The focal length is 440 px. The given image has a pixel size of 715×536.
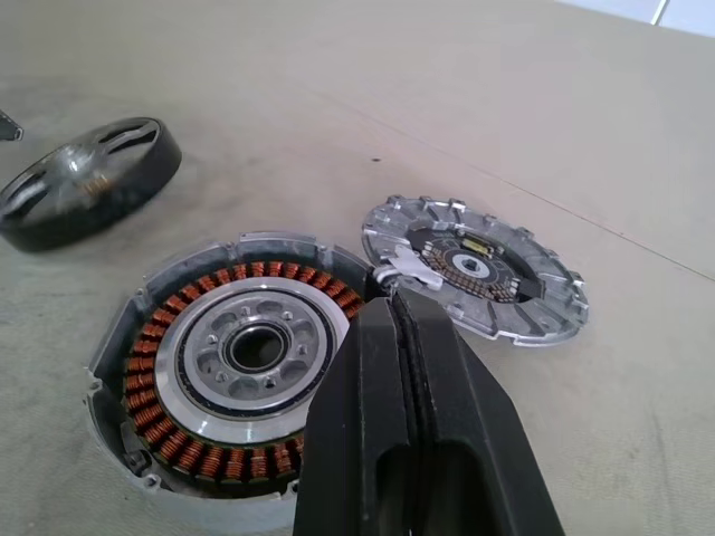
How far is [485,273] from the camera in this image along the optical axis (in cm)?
17.6

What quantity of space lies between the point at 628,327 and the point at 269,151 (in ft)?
0.66

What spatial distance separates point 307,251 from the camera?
167 mm

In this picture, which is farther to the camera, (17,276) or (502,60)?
(502,60)

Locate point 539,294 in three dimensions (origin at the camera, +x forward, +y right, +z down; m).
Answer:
(0.169, 0.072, 0.010)

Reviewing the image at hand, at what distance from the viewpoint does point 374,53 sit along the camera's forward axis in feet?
1.17

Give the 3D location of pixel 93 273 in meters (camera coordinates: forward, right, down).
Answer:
(0.189, -0.112, 0.002)

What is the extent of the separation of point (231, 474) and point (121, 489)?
4.4cm

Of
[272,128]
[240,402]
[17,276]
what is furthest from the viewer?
[272,128]

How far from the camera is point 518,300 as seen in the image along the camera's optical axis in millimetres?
168

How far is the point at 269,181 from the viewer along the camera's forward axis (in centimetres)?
23.8

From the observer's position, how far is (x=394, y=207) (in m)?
0.19

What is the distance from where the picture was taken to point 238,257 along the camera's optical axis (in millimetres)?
167

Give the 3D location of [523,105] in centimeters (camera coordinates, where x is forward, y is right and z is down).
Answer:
(30.2, 11.8, -11.3)

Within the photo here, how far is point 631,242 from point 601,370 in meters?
0.08

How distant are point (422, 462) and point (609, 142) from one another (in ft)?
0.91

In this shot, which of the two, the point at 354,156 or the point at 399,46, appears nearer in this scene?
the point at 354,156

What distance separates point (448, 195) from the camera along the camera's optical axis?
0.23m

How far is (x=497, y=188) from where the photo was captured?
0.24m

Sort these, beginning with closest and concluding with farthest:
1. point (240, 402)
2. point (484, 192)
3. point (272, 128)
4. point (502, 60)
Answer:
point (240, 402) → point (484, 192) → point (272, 128) → point (502, 60)

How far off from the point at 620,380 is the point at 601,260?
0.207 feet

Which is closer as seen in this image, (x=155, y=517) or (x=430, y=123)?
(x=155, y=517)

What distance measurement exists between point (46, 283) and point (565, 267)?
21.9 cm
